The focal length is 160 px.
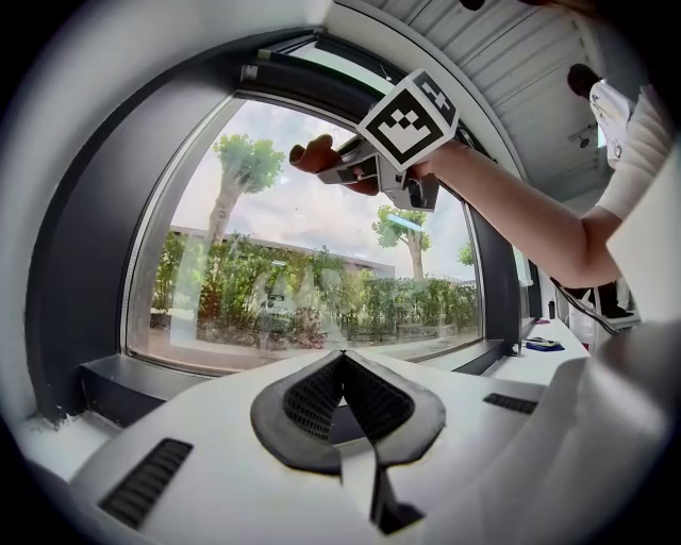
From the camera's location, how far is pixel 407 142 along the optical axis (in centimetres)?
11.5

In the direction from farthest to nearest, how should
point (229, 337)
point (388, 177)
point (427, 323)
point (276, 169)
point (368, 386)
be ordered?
1. point (427, 323)
2. point (276, 169)
3. point (229, 337)
4. point (388, 177)
5. point (368, 386)

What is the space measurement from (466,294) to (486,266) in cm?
13.7

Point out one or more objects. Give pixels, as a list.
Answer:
- glass [277, 288]

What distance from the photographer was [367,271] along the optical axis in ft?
1.10

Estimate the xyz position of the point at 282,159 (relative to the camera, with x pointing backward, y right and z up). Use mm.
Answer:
(-288, -123, 234)

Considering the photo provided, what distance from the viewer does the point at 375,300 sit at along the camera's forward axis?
13.08 inches

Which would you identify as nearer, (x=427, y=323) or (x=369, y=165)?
(x=369, y=165)

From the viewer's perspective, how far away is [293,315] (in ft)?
0.86

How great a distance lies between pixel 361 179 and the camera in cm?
20.4

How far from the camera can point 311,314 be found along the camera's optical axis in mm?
277

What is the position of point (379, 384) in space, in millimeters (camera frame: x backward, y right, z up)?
(-70, 19, -58)

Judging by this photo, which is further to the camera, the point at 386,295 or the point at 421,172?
the point at 386,295

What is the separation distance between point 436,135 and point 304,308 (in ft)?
0.95

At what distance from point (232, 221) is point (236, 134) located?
21.1 centimetres

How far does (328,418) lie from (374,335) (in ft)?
0.83

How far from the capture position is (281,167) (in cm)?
28.6

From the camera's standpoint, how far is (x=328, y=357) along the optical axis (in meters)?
0.10
